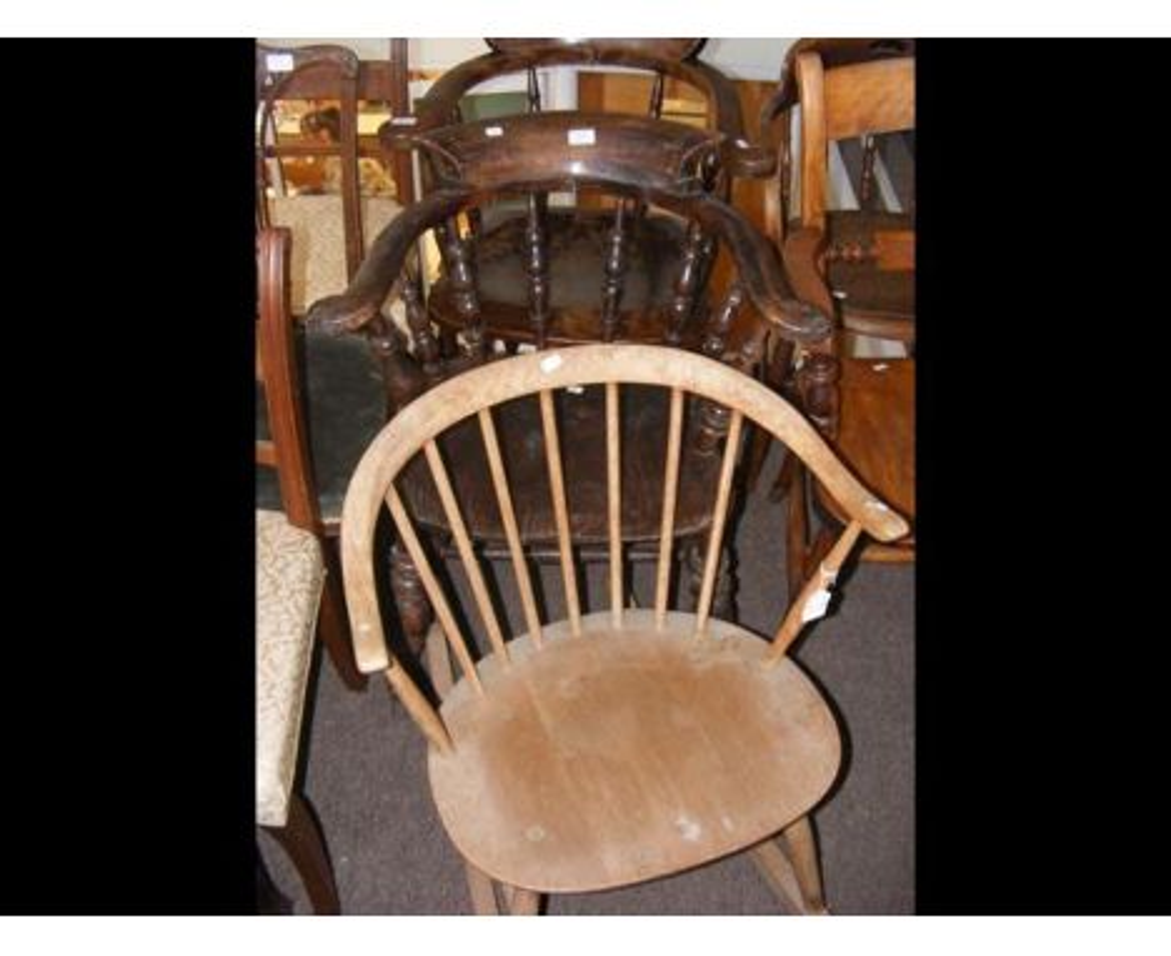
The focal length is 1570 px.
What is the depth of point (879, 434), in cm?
214.2
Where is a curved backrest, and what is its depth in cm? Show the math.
Pixel: (544, 386)
Edge pixels: (344, 541), (824, 441)
Size in pixels = sqrt((824 - 344)^2 + (541 - 441)^2) = 490 px
Real size ≈ 53.0 cm
Distance = focal length * real size / size in pixels = 1570 * 53.0 / 490 = 169.8 cm
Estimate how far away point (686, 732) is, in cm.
171.7
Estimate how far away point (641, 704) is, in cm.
175.0
